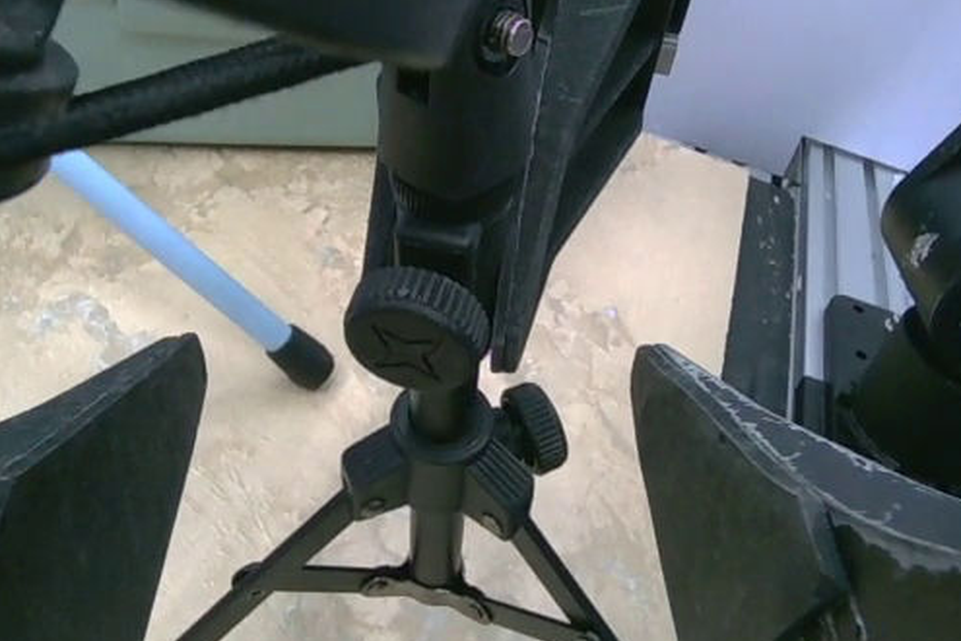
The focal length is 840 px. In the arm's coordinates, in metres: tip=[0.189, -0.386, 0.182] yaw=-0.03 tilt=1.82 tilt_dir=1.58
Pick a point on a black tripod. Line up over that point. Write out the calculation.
Black tripod: pixel (449, 461)
Going straight down, the gripper lands at: (416, 359)
Error right in the picture ≈ 0.011 m
Error up in the picture ≈ 0.005 m, after correcting for the viewing angle (in raw pixels, the point is below the landing spot)
Picture right, in the arm's axes = (cos(yaw), sin(yaw)) = (cos(-0.03), sin(-0.03)) = (1.000, -0.030)
Picture up, in the arm's axes = (-sin(yaw), cos(yaw)) = (0.030, 1.000)
Move = error right · picture right + error up · picture up = 0.011 · (1.000, -0.030) + 0.005 · (0.030, 1.000) = (0.011, 0.005) m
New position = tip + move = (0.189, -0.386) + (0.011, 0.005) = (0.200, -0.381) m
Distance to move = √(0.011² + 0.005²) = 0.012 m
Lined up to begin with (within 0.02 m)? 0.012 < 0.02, so yes
